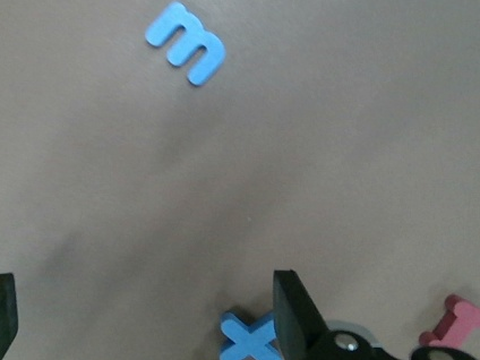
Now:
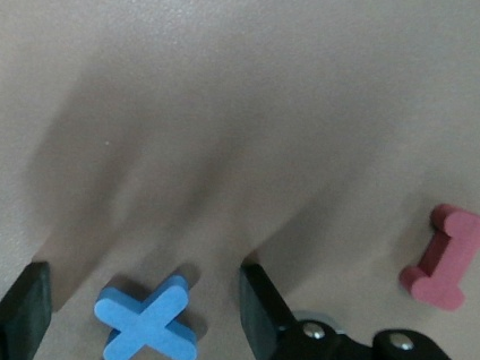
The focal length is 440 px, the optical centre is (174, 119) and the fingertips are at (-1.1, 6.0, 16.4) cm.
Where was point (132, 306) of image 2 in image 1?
[245, 327]
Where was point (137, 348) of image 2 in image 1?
[243, 356]
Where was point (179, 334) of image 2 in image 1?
[273, 351]
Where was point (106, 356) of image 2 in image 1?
[222, 358]
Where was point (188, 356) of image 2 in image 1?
out of view
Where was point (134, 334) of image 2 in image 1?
[243, 346]
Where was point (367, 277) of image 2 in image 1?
[398, 335]
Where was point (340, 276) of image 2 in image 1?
[379, 330]
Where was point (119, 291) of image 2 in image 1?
[235, 316]
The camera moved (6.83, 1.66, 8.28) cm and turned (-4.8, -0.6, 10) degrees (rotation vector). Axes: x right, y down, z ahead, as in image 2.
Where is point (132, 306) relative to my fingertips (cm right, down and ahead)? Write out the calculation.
In image 1: (245, 327)
Lens distortion: small
With the camera's turn undone = (245, 327) rotated by (4.8, 0.6, -10) degrees = (278, 269)
Disparity in x = 278 - 132 = 146 px
Pixels from centre = 278 - 174 = 104 px
Depth = (focal length * move right - pixels from centre * move ahead) / disparity = (440 * 6.83 - 104 * 8.28) / 146 = (3005.2 - 861.12) / 146 = 2144.08 / 146 = 14.7 cm
Right of the camera = (x - centre x) * depth / focal length = (132 - 174) * 14.7 / 440 = -1.4 cm
Down from the camera = (y - centre y) * depth / focal length = (306 - 119) * 14.7 / 440 = 6.2 cm
Offset = (right, down, depth) - fingertips = (-1.4, 6.2, 14.7) - (-1.1, 6.0, 16.4) = (-0.3, 0.2, -1.7) cm
Between the fingers? yes
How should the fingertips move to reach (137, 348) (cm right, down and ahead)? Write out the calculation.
In image 1: (243, 356)
Lens distortion: small
With the camera's turn undone = (243, 356) rotated by (4.8, 0.6, -10) degrees = (280, 296)
Disparity in x = 280 - 137 = 143 px
Pixels from centre = 280 - 174 = 106 px
Depth = (focal length * move right - pixels from centre * move ahead) / disparity = (440 * 6.83 - 106 * 8.28) / 143 = (3005.2 - 877.68) / 143 = 2127.52 / 143 = 14.9 cm
Right of the camera = (x - centre x) * depth / focal length = (137 - 174) * 14.9 / 440 = -1.3 cm
Down from the camera = (y - centre y) * depth / focal length = (348 - 119) * 14.9 / 440 = 7.8 cm
Offset = (right, down, depth) - fingertips = (-1.3, 7.8, 14.9) - (-1.1, 6.0, 16.4) = (-0.2, 1.8, -1.5) cm
Between the fingers? maybe
